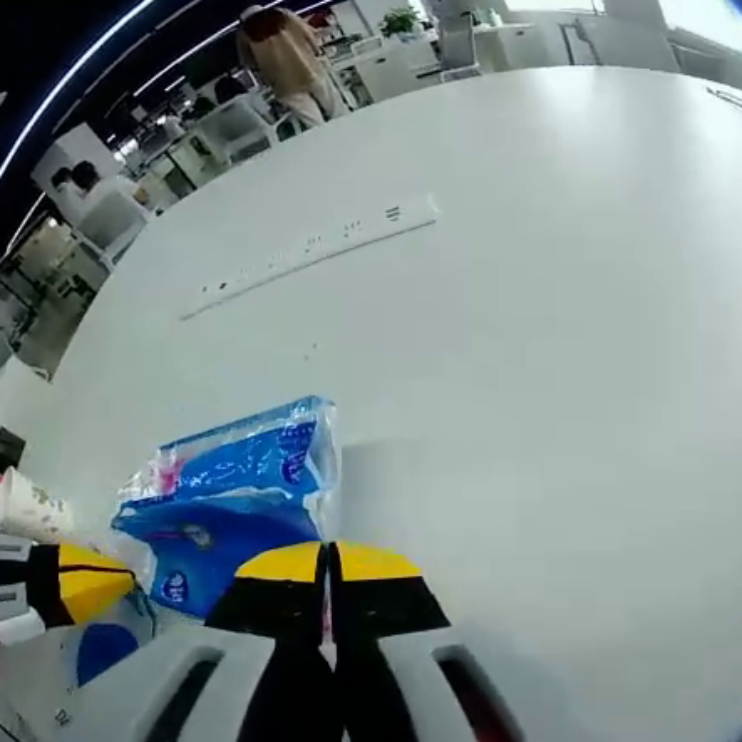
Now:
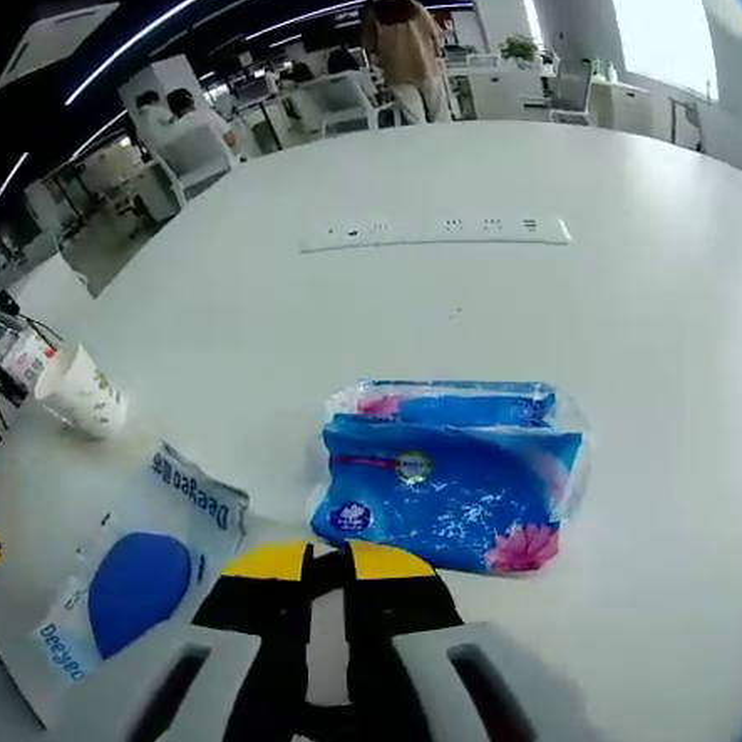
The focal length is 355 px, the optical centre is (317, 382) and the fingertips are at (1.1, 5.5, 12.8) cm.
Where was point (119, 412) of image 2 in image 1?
[66, 518]
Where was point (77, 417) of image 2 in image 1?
[32, 533]
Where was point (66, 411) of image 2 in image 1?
[21, 530]
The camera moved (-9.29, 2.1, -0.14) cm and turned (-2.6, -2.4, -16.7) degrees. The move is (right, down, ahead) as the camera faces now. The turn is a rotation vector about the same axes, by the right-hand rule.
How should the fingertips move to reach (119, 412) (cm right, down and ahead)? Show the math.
In image 1: (66, 518)
Lens distortion: too large to triangulate
Depth ~ 30.2 cm
Right of the camera ~ -19.0 cm
Down from the camera ~ 2.9 cm
From the fingertips = (right, down, depth) - fingertips = (-19.0, 2.9, 30.2) - (1.1, 5.5, 12.8) = (-20.1, -2.6, 17.4) cm
Between the fingers? no
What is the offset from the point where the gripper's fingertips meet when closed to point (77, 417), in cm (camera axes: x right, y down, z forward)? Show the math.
In image 1: (32, 533)
Lens distortion: too large to triangulate
Depth ~ 26.7 cm
Right of the camera ~ -21.8 cm
Down from the camera ~ 3.2 cm
From the fingertips = (right, down, depth) - fingertips = (-21.8, 3.2, 26.7) - (1.1, 5.5, 12.8) = (-22.9, -2.3, 13.9) cm
Between the fingers? no
